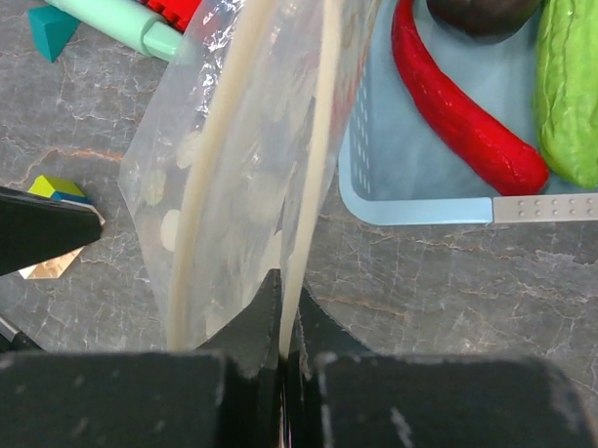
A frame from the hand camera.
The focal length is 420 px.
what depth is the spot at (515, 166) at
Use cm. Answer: Estimated at 23.1 centimetres.
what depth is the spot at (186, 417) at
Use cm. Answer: Estimated at 3.1 centimetres.
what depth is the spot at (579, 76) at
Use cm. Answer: Estimated at 21.6 centimetres.
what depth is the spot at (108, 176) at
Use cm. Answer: Estimated at 33.2 centimetres.
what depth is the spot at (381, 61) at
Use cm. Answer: Estimated at 28.3 centimetres.
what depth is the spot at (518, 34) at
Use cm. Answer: Estimated at 26.4 centimetres.
